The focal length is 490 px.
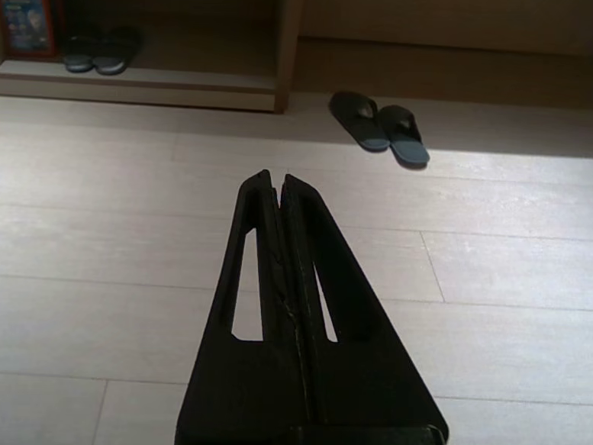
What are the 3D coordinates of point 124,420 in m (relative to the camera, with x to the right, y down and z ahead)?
(-0.261, 0.300, 0.730)

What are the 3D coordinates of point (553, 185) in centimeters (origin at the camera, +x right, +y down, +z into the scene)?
(64.1, -9.4, 131.1)

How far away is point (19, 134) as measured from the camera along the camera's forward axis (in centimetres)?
118.2

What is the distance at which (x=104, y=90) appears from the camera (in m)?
1.31

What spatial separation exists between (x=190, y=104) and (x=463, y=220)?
776 millimetres

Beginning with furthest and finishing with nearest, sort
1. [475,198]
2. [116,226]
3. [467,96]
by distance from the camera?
[467,96] → [475,198] → [116,226]

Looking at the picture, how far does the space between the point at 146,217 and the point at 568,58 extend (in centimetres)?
167.7

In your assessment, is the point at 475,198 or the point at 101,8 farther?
the point at 101,8

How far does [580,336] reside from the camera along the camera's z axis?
97.6cm

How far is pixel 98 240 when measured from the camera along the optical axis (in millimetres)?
970

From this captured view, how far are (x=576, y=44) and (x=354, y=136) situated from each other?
108.4 cm

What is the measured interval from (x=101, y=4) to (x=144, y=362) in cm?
135.1

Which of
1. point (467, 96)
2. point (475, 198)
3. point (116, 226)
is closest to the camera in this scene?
point (116, 226)

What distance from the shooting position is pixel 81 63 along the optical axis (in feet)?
4.23

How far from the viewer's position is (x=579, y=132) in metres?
1.51

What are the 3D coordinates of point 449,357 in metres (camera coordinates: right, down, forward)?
(0.262, 0.235, 0.900)

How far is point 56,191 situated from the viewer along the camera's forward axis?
105.6 centimetres

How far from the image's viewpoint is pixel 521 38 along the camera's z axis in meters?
1.85

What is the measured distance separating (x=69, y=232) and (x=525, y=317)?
3.005 ft

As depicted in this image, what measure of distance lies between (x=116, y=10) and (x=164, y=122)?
2.010ft

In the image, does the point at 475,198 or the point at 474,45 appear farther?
the point at 474,45

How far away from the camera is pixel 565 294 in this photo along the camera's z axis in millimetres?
1051
